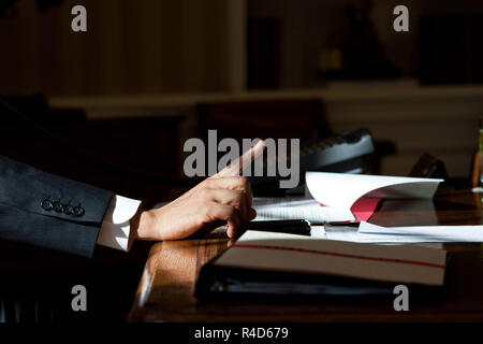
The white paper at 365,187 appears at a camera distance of 1582 mm.
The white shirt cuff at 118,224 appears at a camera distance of 1467 mm.
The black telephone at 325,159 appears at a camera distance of 1798 mm.
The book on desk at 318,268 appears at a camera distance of 1183 mm.
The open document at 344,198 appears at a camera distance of 1582 mm.
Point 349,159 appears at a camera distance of 1824 mm.
